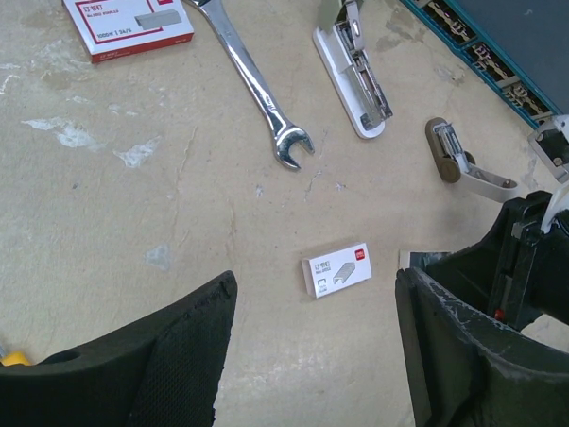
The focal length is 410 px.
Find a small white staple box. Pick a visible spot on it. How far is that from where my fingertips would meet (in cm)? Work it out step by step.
Where the fingertips would meet: pixel (323, 276), depth ≈ 14.8 cm
Small white staple box: pixel (130, 19), depth ≈ 26.0 cm
Ahead = object depth - fingertip depth = 26.0 - 14.8 = 11.2 cm
Right of the fingertips ≈ -13.0 cm
Down from the fingertips ≈ -14.7 cm
Straight-line distance = √(ahead² + right² + down²) = √(11.2² + (-13.0)² + (-14.7)²) = 22.6 cm
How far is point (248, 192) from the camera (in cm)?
30.7
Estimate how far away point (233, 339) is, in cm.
29.3
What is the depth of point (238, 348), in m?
0.294
